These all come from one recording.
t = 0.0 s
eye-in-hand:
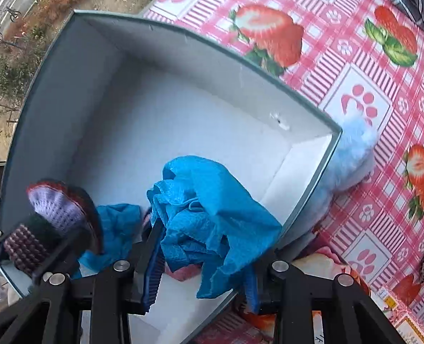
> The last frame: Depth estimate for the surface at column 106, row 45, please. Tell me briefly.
About 167 mm.
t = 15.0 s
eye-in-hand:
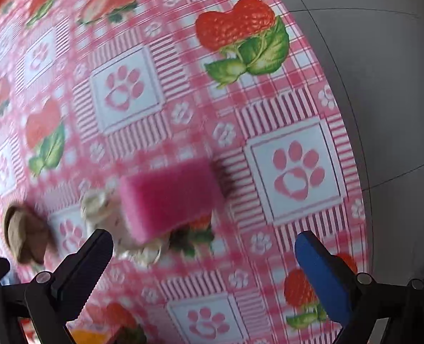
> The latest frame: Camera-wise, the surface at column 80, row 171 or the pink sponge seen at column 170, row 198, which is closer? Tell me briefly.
The pink sponge seen at column 170, row 198, I think.
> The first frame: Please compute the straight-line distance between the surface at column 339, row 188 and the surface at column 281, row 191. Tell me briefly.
Around 56 mm.
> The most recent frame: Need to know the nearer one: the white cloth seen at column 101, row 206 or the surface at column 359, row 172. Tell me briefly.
Looks like the white cloth seen at column 101, row 206.
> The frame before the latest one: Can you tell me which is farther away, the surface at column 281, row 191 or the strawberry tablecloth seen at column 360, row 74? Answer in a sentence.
My answer is the strawberry tablecloth seen at column 360, row 74.
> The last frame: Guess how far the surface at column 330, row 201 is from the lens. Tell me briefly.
Maybe 166 mm.
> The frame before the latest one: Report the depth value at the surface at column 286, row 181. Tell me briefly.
About 154 mm from the camera.
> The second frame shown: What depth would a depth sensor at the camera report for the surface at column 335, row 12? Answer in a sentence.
I'd estimate 647 mm.
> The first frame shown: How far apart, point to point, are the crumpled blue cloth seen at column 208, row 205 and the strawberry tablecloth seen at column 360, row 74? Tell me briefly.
Just about 217 mm.
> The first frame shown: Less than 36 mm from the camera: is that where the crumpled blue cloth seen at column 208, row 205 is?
no
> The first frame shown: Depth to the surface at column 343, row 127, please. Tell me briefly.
Around 153 mm.
